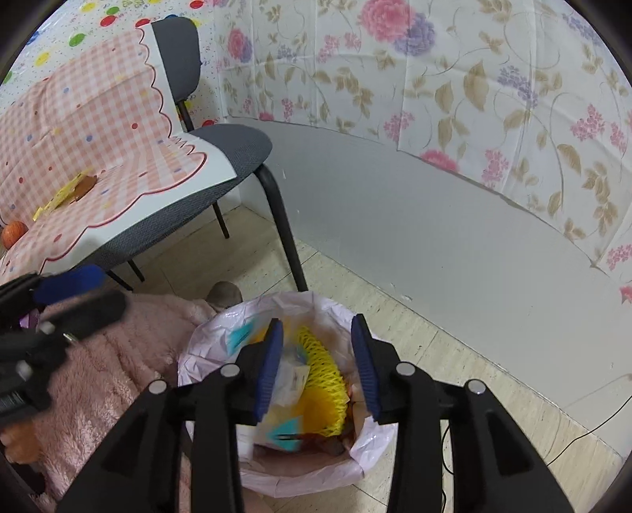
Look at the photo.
**Question:** In three-dimensional space, how far apart are the grey chair @ x=237, y=146 and the pale pink bag @ x=205, y=336? Report lengths in millimetres. Tell me briefly.
**Answer:** Around 253 millimeters.

**Question:** From the camera's point of view, which is nearer: the mango snack packet @ x=288, y=430 or pixel x=239, y=268? Tell me briefly.
**Answer:** Pretty sure it's the mango snack packet @ x=288, y=430.

**Question:** Could you estimate how far the pale pink bag @ x=205, y=336 is from the camera? Report lengths in millimetres. Tell me briefly.
**Answer:** 303 millimeters from the camera.

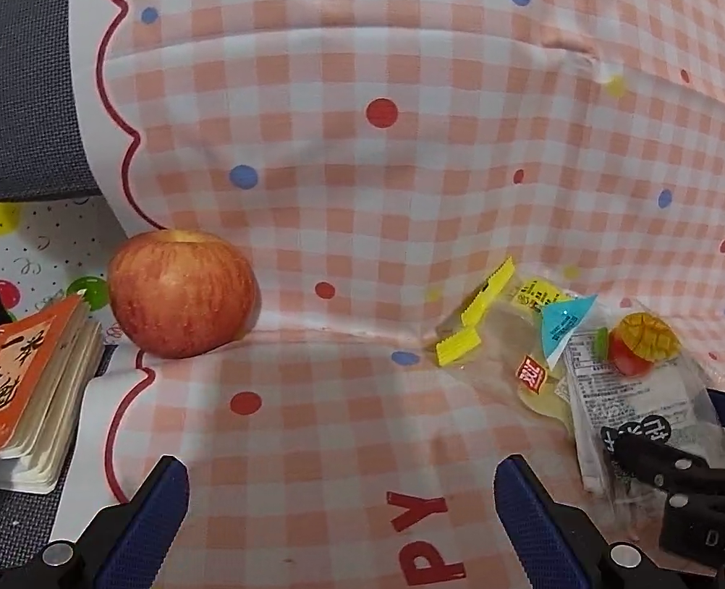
**Question:** In three-dimensional space, how far apart are the red apple @ x=181, y=294 and the orange spiral notebook @ x=17, y=395? Report lengths in millimetres. Tell me briefly.
**Answer:** Around 93 millimeters.

**Question:** From the camera's point of view, which is nearer: pixel x=349, y=166 or the orange spiral notebook @ x=17, y=395? Tell me briefly.
**Answer:** Pretty sure it's the orange spiral notebook @ x=17, y=395.

**Question:** Could you estimate how far pixel x=614, y=247 is from the camera? Report lengths in millimetres. Tell me briefly.
**Answer:** 289 millimeters from the camera.

